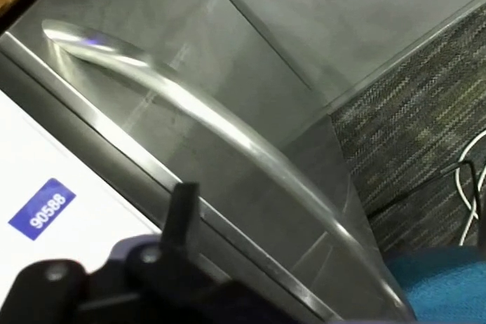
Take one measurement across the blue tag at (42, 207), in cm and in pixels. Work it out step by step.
True size ≈ 3.7 cm
Opposite edges: (20, 232), (64, 185)
Size in the image = √((64 − 20)² + (232 − 185)²) = 64 px
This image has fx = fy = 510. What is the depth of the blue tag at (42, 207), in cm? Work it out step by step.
Distance from the camera = focal length × true size ÷ size in the image = 510 × 3.7 ÷ 64 = 29.5 cm
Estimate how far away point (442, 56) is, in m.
1.280
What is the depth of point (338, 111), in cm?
134.5
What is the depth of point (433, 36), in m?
1.249
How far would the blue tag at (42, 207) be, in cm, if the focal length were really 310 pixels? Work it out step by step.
Distance from the camera = focal length × true size ÷ size in the image = 310 × 3.7 ÷ 64 = 17.9 cm
